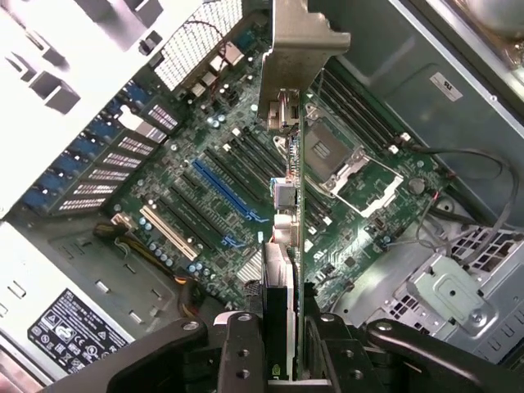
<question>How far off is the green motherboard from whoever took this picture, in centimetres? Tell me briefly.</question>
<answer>The estimated depth of the green motherboard from the camera is 39.0 cm.</answer>
